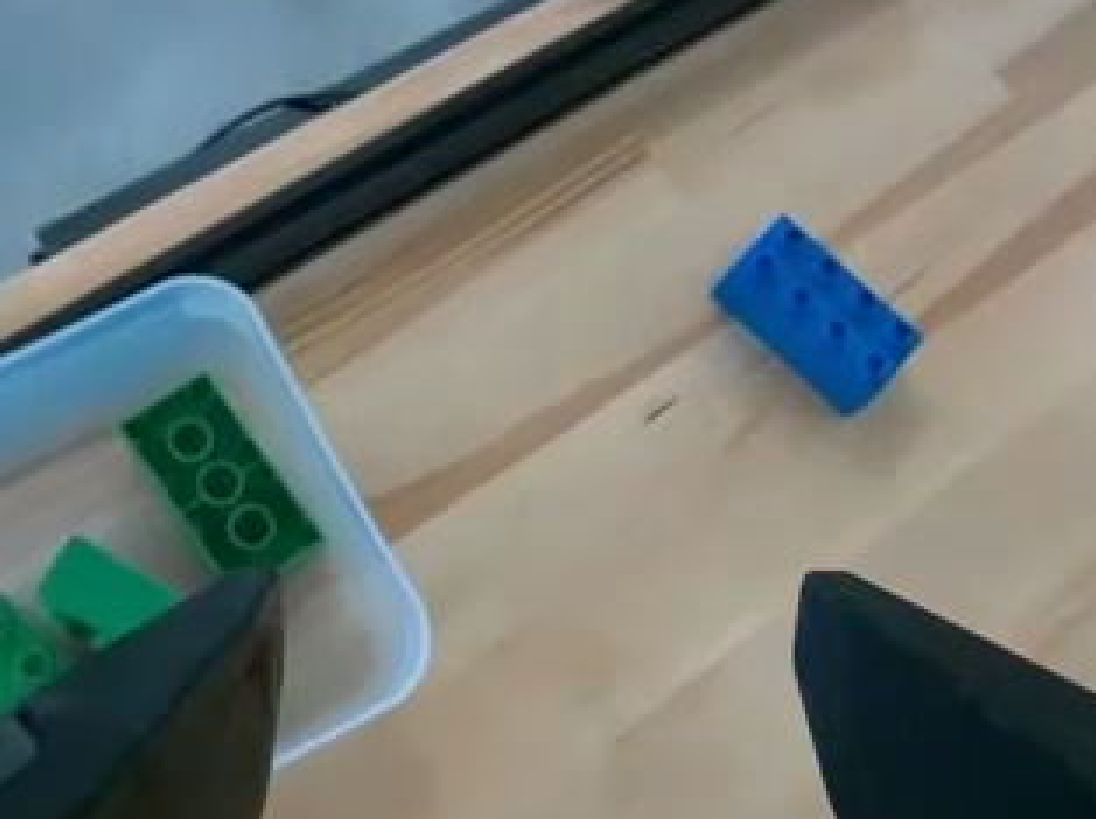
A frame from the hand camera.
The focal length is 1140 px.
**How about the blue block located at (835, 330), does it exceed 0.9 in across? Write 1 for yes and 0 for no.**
1

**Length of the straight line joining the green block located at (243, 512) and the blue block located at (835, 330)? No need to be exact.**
8 in

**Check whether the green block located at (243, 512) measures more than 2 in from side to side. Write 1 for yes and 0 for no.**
0

